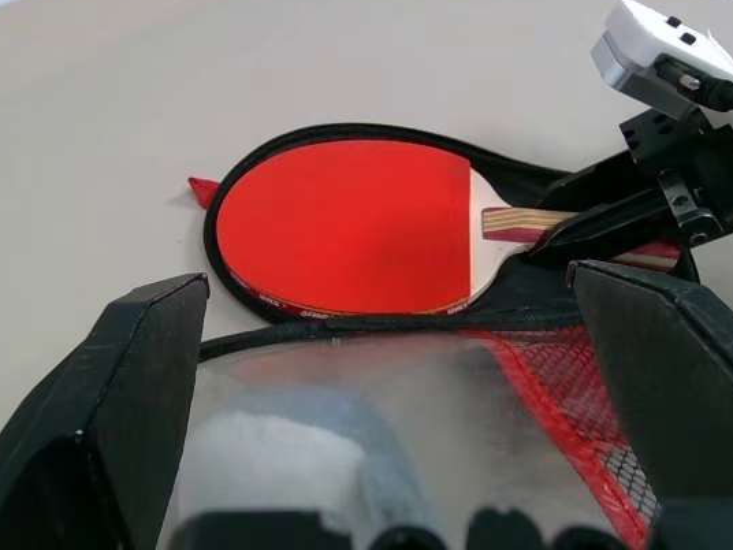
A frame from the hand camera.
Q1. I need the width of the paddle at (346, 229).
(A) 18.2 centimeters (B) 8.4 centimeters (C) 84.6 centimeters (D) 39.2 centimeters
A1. (A)

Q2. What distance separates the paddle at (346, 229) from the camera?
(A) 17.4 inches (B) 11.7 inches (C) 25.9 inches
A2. (B)

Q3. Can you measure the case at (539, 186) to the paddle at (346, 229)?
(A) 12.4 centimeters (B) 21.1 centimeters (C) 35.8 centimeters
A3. (A)

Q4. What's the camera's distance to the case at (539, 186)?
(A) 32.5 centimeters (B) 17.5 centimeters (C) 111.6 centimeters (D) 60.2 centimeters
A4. (A)

